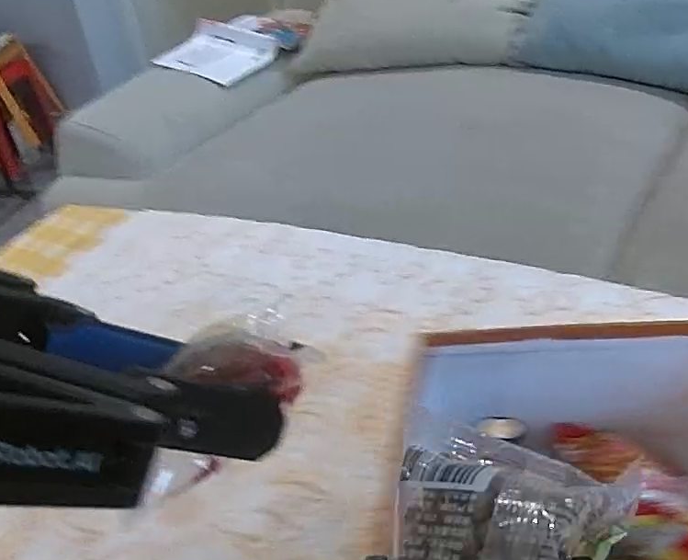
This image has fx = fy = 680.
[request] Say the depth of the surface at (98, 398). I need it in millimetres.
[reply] 115
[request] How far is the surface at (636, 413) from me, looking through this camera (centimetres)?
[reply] 32.5
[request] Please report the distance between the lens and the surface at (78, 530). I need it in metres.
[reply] 0.440
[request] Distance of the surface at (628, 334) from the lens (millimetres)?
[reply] 301
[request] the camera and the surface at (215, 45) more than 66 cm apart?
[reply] Yes
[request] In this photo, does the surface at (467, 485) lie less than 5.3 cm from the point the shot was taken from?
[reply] No
